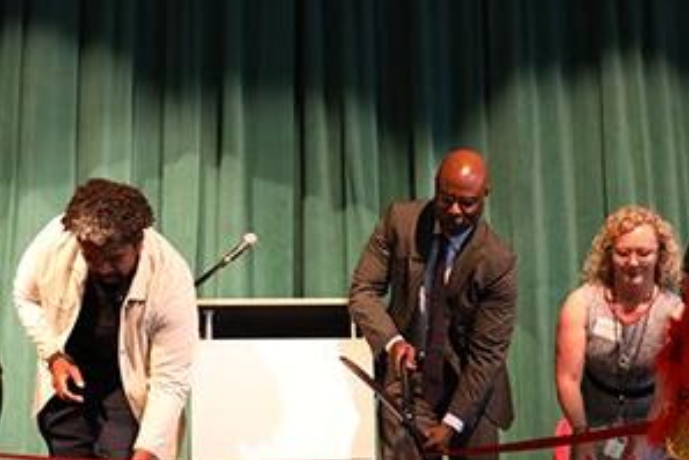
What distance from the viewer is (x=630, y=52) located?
20.7ft

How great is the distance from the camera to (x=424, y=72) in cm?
616

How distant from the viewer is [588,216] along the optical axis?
619 cm

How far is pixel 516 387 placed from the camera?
234 inches

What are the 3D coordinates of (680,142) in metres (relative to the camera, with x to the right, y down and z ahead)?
(1.56, -0.40, 6.30)

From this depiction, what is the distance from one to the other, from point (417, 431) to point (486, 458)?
279 millimetres

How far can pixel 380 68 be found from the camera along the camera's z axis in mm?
6279

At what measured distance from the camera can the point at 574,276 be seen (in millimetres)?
6069

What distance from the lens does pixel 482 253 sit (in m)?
4.18

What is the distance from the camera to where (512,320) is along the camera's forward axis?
4.19 metres

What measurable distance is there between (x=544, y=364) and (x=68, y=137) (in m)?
2.36

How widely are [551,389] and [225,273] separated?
1.53 m

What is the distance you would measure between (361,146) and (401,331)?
1.96m

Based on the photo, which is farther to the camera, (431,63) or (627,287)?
(431,63)

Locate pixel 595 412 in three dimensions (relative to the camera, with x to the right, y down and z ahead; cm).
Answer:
(78, 57, 416)

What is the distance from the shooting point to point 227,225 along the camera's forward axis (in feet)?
19.8

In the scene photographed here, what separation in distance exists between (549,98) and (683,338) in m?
3.94

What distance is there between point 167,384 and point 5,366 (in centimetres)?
207

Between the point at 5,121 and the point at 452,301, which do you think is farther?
the point at 5,121

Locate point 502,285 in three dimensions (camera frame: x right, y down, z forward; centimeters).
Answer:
(49, 17, 417)
